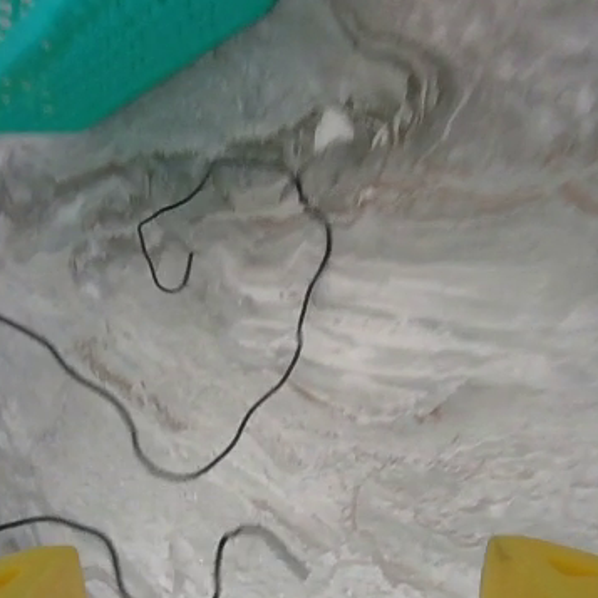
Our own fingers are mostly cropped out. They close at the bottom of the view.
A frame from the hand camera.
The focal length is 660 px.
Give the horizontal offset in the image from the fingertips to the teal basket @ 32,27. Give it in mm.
Left 94 mm.
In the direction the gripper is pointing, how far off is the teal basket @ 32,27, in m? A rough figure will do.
About 0.21 m.
